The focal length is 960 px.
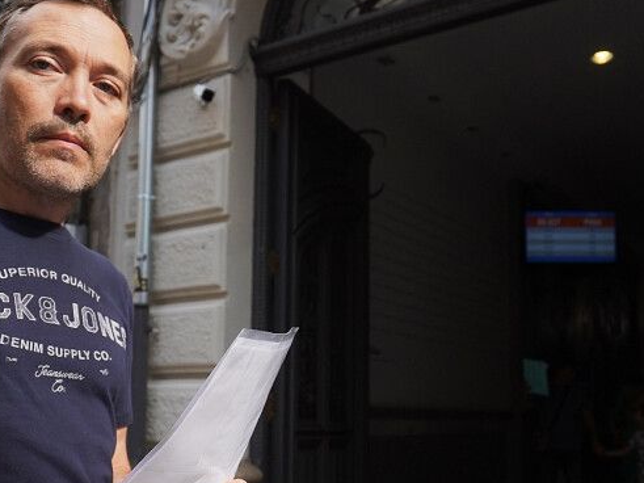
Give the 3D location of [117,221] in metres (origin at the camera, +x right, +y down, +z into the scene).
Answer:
(-1.45, -0.14, 6.92)

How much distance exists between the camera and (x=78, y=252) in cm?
180

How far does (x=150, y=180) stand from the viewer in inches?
263

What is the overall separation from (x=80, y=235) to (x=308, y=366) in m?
1.95

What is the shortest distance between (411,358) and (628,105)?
3667 millimetres

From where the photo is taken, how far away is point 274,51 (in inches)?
260

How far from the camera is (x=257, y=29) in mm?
6791

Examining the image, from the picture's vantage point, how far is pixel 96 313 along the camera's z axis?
1.74 metres

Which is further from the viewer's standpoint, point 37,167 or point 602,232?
point 602,232

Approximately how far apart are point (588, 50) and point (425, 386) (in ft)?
12.9

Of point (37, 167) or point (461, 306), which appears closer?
point (37, 167)

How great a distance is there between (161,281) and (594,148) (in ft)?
24.3

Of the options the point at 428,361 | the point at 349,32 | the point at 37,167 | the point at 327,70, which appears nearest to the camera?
the point at 37,167

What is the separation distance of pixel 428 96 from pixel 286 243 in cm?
400

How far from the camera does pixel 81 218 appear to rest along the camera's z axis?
7.16 meters

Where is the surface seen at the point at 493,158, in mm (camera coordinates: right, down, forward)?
(2166, -1048, 12014)

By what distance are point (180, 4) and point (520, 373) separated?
7.67 meters

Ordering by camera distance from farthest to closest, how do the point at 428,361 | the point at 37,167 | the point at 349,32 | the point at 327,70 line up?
the point at 428,361 > the point at 327,70 > the point at 349,32 > the point at 37,167

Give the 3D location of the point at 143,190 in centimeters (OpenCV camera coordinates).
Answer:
(-121, -35, 666)

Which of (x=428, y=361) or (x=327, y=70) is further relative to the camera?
(x=428, y=361)

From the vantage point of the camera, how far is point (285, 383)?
635 cm

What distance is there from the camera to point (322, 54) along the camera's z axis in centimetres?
642

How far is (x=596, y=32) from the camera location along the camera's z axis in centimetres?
837
